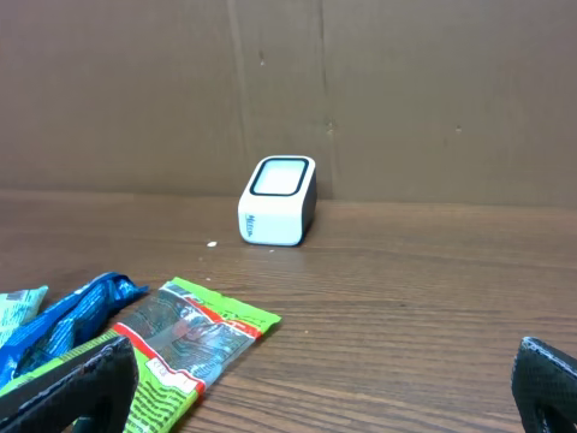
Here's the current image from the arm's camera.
[request] tcp to the green packet @ (190,328) along the approach axis, how far
1) 135 millimetres
2) 211 millimetres
[reply] 2
[request] Relative to the gripper, how far over to the left or right is the green packet @ (190,328)?
1) right 123 millimetres
2) left 123 millimetres
[reply] 2
